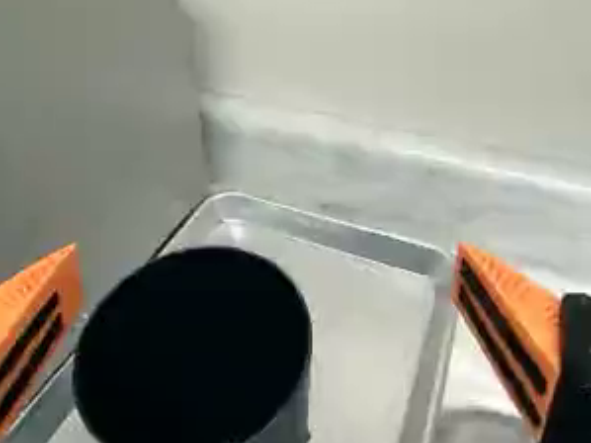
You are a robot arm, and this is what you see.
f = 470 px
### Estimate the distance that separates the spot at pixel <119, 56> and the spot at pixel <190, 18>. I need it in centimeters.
15.1 cm

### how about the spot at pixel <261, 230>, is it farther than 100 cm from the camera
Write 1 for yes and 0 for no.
0

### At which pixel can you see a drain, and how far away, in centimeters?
not in the image

